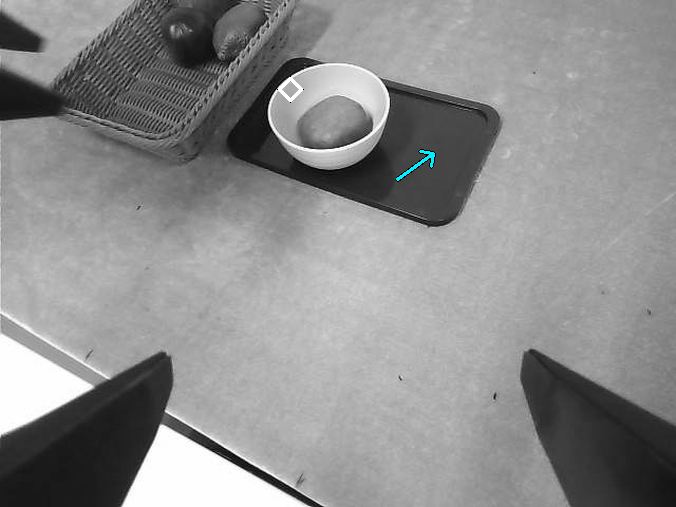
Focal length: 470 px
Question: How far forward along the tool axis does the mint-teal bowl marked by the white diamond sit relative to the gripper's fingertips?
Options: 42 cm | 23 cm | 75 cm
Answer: 42 cm

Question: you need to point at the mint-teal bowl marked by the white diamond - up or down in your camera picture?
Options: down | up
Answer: up

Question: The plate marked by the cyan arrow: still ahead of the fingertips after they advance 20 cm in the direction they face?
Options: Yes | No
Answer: Yes

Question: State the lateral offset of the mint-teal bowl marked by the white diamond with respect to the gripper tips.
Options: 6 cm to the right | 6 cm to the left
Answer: 6 cm to the left

